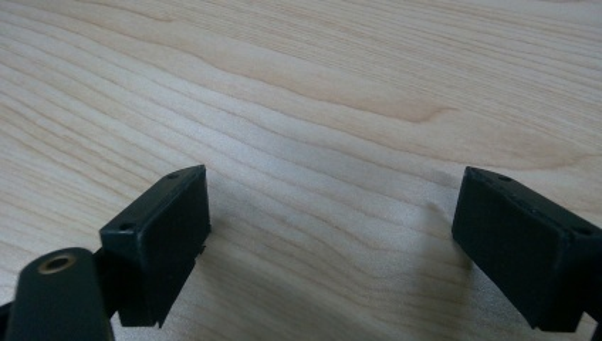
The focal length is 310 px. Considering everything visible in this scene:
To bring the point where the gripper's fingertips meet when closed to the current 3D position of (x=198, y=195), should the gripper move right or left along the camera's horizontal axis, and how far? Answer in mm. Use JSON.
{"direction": "left", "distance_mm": 37}

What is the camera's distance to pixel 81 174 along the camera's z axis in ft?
0.370

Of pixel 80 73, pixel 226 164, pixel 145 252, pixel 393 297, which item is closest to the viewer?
pixel 145 252

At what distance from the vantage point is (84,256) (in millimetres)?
58

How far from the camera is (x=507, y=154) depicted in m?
0.115

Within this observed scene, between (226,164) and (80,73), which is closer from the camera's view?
(226,164)

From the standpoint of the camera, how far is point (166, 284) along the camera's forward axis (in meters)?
0.068

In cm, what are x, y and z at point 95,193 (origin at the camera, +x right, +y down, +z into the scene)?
(-7.3, 0.8, 10.9)

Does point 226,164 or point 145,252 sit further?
point 226,164

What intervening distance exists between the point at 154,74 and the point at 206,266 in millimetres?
89

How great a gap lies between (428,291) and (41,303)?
0.093m

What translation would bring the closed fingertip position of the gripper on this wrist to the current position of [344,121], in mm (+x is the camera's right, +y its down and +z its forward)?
(9, -26, 10)

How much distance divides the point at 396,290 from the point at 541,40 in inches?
5.40

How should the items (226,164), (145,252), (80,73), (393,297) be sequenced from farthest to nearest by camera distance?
1. (80,73)
2. (226,164)
3. (393,297)
4. (145,252)

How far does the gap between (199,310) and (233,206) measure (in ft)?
0.110

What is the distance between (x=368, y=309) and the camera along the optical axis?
0.092 meters

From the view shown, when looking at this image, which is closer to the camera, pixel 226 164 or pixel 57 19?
pixel 226 164

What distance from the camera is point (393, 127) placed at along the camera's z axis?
0.121m

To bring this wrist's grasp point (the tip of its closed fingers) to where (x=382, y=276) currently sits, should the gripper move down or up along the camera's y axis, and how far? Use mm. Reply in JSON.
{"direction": "down", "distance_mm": 26}

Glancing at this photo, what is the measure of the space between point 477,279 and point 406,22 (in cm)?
11.9

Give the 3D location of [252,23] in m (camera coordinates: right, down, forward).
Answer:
(-0.024, -0.072, 0.150)

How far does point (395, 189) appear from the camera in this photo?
4.30 inches

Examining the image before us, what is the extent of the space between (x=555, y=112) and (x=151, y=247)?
0.152m

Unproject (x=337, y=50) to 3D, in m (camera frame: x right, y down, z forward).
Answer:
(0.017, -0.055, 0.141)

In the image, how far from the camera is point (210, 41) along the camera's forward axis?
0.474ft

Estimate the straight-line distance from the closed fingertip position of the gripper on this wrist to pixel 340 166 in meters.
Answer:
0.010

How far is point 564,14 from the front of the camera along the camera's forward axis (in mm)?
151
